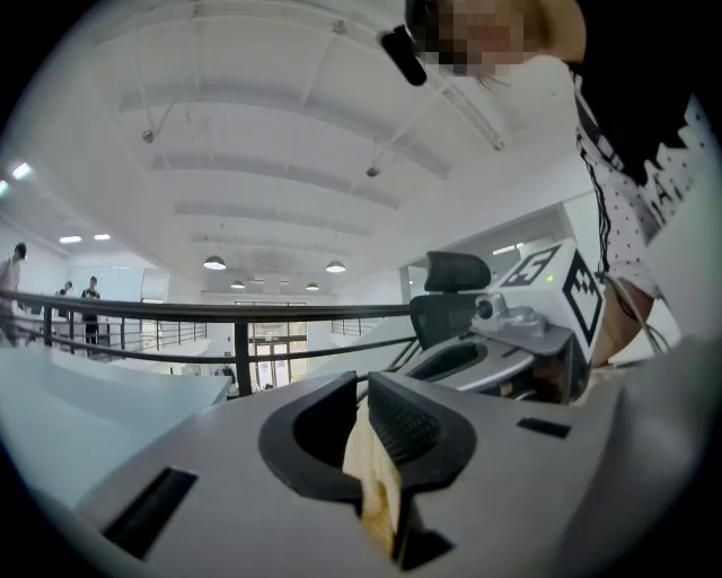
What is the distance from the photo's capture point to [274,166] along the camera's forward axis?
266.1 cm

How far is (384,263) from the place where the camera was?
4.755 m

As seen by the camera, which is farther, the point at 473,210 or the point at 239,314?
the point at 473,210

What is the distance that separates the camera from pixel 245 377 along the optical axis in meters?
0.618

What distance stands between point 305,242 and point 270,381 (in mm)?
4505

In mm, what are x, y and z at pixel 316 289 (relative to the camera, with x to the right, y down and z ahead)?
(-1667, 86, 6658)

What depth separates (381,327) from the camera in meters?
2.682

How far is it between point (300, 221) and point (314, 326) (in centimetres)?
355.2

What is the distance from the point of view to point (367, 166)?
2.866 m

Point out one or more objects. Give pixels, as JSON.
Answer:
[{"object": "cloth", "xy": [370, 469]}]

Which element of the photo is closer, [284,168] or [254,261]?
[284,168]

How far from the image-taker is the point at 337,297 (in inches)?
275.55

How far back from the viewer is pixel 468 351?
0.407 ft

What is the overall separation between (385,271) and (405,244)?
1059 mm

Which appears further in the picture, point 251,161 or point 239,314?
point 251,161

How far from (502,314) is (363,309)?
821 mm

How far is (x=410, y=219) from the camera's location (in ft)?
12.454

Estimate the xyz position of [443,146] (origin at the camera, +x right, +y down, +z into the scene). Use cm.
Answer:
(145.1, -239.8, 220.6)
